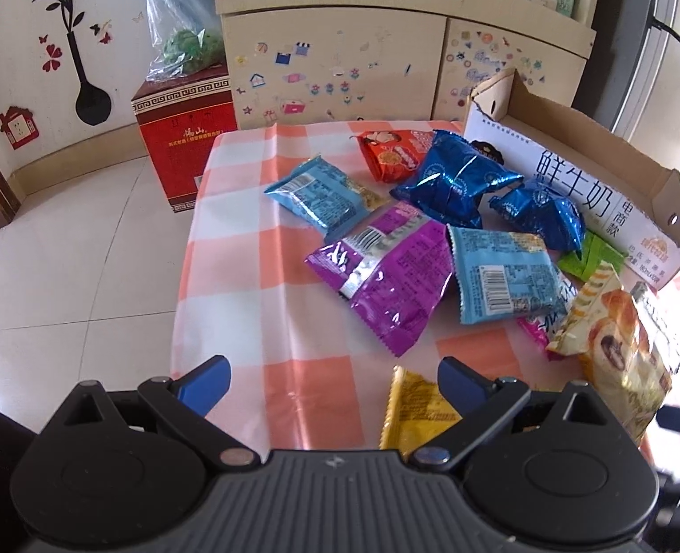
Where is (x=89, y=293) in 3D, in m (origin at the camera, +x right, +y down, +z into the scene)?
(-0.535, 0.035, 0.557)

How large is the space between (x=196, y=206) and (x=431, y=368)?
0.789ft

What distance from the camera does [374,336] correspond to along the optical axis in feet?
0.673

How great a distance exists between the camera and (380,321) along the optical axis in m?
0.197

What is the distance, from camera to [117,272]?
59.2 cm

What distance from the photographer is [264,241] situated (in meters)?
0.251

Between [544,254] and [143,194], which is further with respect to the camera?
[143,194]

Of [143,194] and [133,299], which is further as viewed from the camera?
[143,194]

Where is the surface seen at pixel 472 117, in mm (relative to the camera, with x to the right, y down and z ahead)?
(132, -158, 283)

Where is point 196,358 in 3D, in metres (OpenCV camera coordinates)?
(-0.092, 0.052, 0.192)

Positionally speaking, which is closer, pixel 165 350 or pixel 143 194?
pixel 165 350

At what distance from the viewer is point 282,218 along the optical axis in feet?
0.866

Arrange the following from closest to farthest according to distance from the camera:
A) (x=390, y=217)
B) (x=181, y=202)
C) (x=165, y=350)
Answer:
(x=390, y=217) → (x=165, y=350) → (x=181, y=202)

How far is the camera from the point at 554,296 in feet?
0.606

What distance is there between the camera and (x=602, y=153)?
331mm

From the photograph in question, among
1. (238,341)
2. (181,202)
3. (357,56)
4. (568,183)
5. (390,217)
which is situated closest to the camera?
(238,341)

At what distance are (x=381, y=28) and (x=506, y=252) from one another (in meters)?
0.302

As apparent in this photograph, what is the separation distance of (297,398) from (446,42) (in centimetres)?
42.5

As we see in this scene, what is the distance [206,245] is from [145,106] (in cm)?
44.1

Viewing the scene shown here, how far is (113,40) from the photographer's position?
542mm

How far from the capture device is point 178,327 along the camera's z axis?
0.678ft

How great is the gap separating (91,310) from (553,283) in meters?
0.741

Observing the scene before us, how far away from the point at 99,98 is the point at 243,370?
979 millimetres
